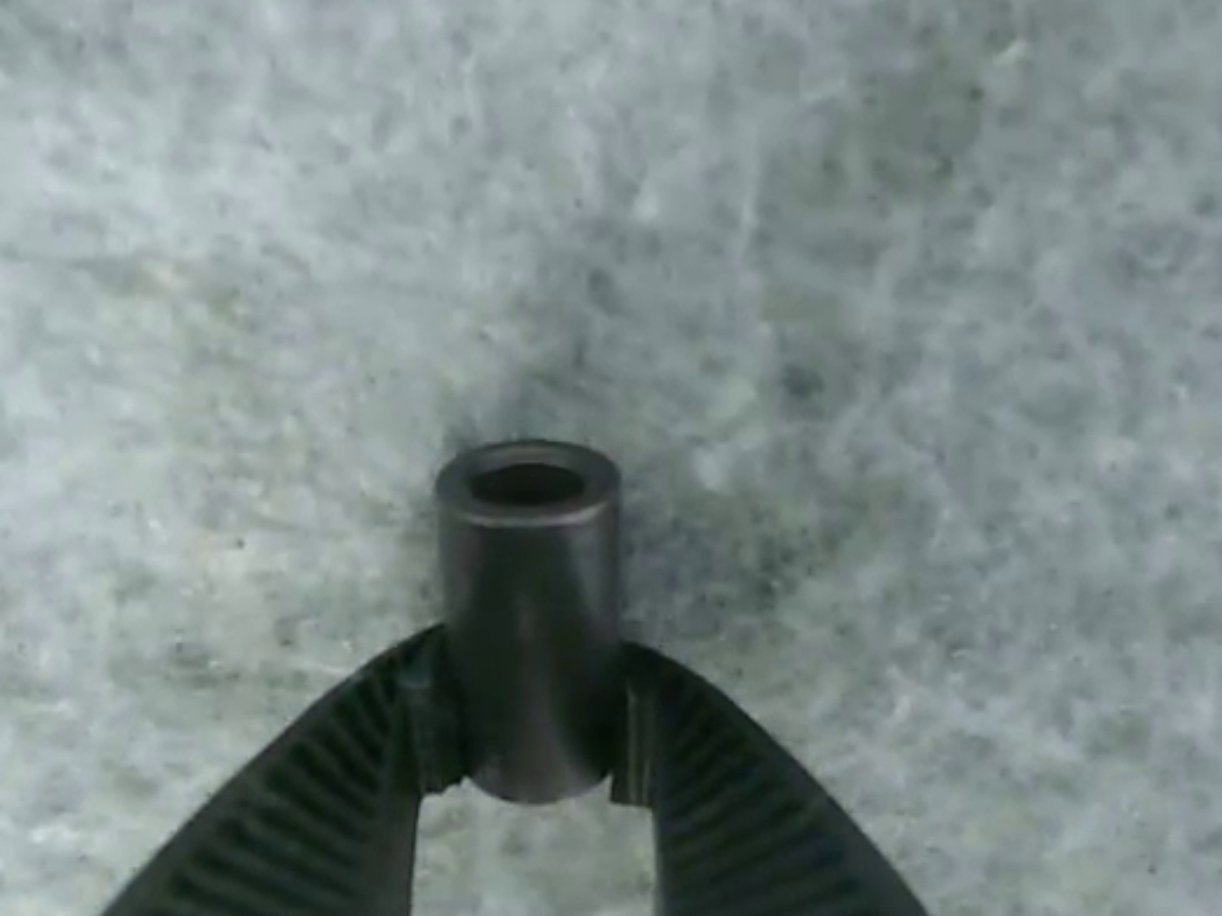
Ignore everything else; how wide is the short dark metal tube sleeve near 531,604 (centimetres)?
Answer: About 1.8 cm across.
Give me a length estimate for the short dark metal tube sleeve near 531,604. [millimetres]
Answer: It's about 39 mm long.
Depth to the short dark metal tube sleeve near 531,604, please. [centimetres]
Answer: I'd estimate 10.3 cm.
